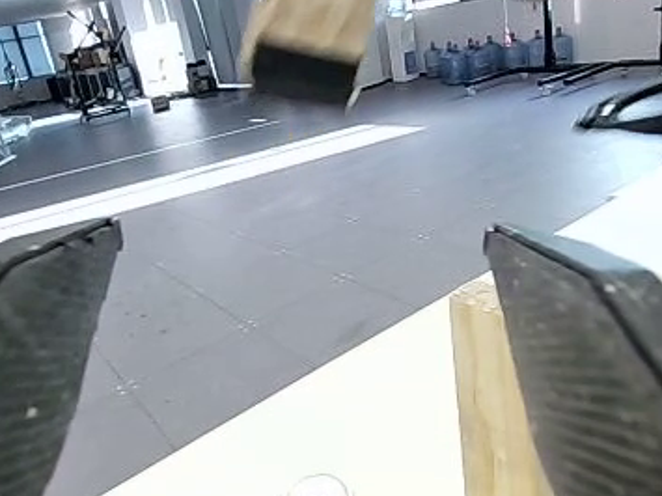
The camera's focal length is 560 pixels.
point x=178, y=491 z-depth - 48 cm
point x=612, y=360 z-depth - 7 cm
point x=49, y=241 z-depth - 8 cm
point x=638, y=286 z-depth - 7 cm
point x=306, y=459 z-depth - 49 cm
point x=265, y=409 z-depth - 56 cm
